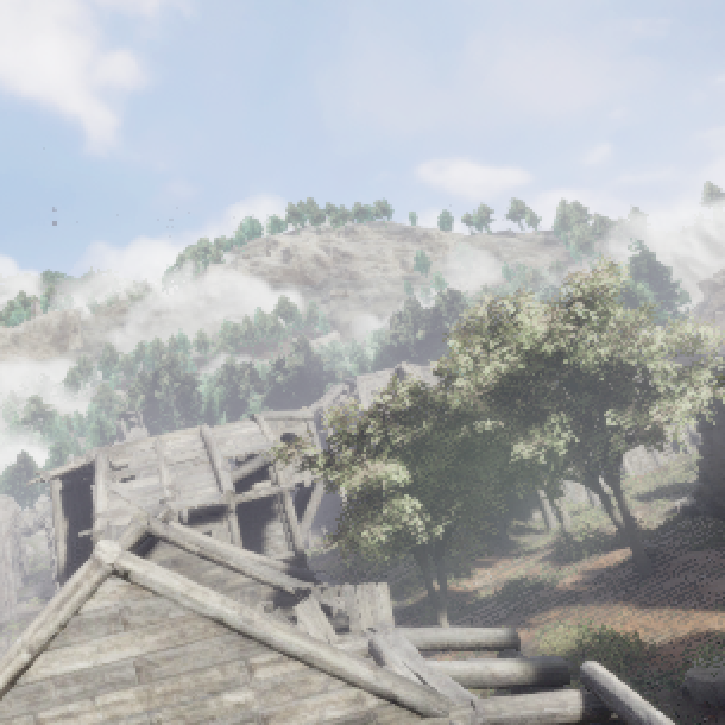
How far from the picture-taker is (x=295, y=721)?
1171 centimetres

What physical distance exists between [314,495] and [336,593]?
48.7 ft

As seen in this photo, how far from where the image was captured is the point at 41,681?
11.0 m

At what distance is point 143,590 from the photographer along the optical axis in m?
11.4

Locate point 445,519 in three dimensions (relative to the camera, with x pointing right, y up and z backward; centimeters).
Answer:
(226, -463, -2540)

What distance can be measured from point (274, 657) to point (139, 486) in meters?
19.5

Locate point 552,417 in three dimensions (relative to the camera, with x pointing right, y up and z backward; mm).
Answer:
(4924, -1306, -22483)

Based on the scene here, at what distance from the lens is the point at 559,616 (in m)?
23.4

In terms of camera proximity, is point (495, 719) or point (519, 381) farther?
point (519, 381)

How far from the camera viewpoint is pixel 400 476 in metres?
23.7

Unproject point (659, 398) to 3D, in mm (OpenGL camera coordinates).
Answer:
(7309, -703, -21394)

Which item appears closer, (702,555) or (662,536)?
(702,555)

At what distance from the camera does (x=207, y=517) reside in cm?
2874

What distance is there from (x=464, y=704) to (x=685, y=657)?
7639 mm

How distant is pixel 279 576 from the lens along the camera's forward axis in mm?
20859

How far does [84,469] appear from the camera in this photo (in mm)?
34586

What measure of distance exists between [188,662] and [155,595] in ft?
3.28

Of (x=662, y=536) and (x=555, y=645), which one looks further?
(x=662, y=536)

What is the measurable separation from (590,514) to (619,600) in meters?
11.1

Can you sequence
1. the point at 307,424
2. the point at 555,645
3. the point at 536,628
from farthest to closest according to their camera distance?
1. the point at 307,424
2. the point at 536,628
3. the point at 555,645

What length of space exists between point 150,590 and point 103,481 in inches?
794

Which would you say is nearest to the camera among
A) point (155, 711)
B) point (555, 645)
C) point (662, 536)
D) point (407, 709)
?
point (155, 711)

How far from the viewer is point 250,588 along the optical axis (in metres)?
25.2
